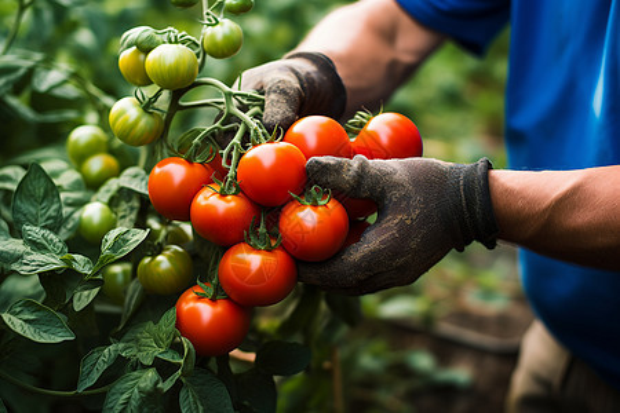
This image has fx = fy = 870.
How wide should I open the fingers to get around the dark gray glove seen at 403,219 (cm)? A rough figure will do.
11
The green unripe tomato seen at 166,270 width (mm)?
49
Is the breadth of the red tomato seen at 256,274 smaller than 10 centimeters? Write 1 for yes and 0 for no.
1
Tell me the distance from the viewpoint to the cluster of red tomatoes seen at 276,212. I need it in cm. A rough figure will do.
79
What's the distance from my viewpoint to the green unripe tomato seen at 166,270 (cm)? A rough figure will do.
77
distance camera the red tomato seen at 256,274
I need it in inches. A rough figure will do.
29
